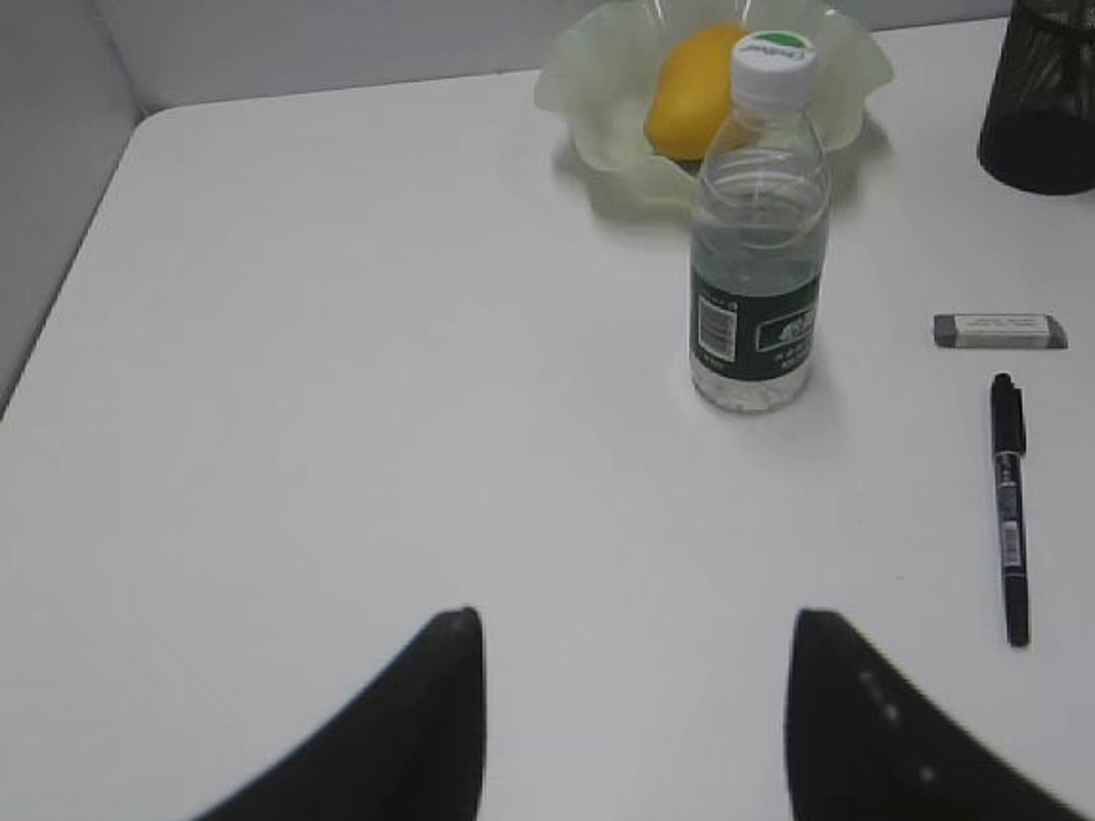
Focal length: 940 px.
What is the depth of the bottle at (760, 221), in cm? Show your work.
True span ~ 5.4 cm
Edge pixels: (693, 215), (826, 227)
Span in pixels = sqrt((826 - 693)**2 + (227 - 215)**2) = 134 px
Depth = focal length * true span / span in pixels = 940 * 5.4 / 134 = 37.9 cm
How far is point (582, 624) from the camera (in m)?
0.386
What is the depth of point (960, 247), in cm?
52.3
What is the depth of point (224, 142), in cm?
64.5
